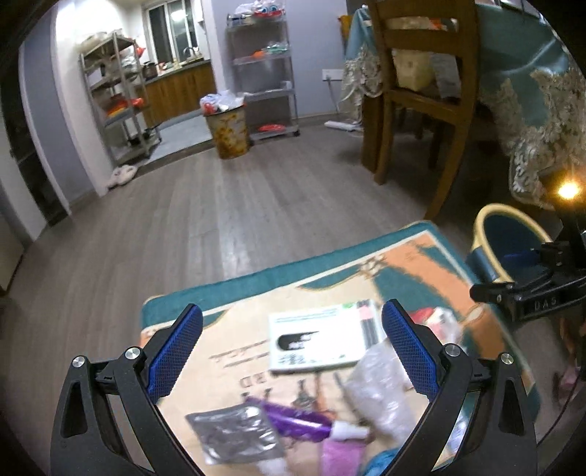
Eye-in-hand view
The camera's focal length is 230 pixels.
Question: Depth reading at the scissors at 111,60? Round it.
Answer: The camera can't see the scissors from here.

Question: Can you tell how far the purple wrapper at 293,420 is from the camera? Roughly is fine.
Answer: It's 165 mm away.

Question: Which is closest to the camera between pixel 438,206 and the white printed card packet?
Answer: Going with the white printed card packet.

